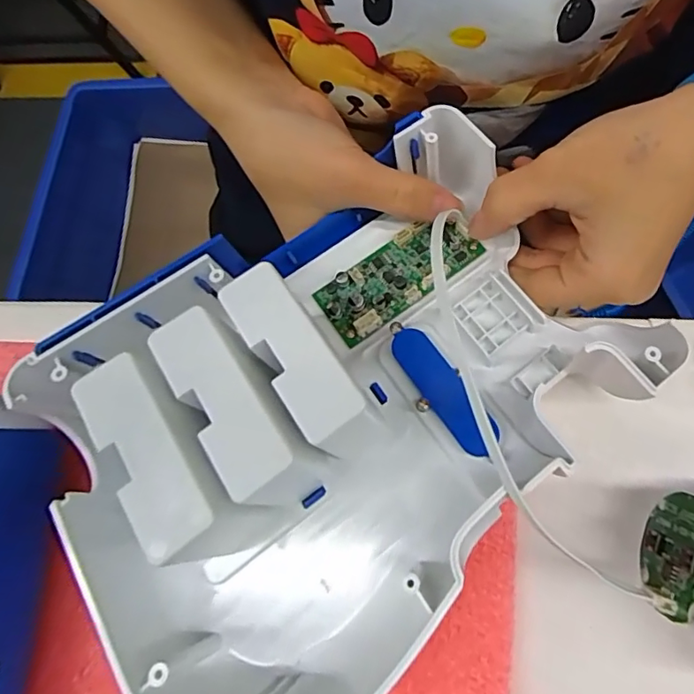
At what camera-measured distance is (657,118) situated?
6.05 inches

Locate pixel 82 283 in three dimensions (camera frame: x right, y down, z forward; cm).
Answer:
(-41.6, -11.4, 93.0)

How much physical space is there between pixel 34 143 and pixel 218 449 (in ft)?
4.766

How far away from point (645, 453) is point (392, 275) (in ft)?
0.413

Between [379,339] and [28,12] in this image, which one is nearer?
[379,339]

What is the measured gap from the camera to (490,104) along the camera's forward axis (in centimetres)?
21.7

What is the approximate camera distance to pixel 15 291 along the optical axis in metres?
0.815

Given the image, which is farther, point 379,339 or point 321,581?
point 379,339

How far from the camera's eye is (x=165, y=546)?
0.502 ft

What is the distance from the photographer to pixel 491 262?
0.701ft

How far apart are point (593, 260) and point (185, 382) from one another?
0.140m

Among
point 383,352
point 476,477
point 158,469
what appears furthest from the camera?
point 383,352

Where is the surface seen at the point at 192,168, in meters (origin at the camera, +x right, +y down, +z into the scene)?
(-0.309, -0.373, 1.095)

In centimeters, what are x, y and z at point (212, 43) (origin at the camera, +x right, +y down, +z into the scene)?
(-5.5, -12.6, 21.2)

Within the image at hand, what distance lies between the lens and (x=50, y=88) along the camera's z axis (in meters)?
1.325

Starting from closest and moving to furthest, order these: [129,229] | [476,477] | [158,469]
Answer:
1. [158,469]
2. [476,477]
3. [129,229]

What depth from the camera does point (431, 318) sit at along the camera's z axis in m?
0.210

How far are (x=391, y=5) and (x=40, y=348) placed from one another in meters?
0.166

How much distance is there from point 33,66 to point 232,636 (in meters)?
1.510

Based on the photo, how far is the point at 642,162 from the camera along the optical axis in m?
0.157

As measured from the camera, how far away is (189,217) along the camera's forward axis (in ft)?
3.598

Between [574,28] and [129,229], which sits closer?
[574,28]

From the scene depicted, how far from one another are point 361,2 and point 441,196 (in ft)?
0.259
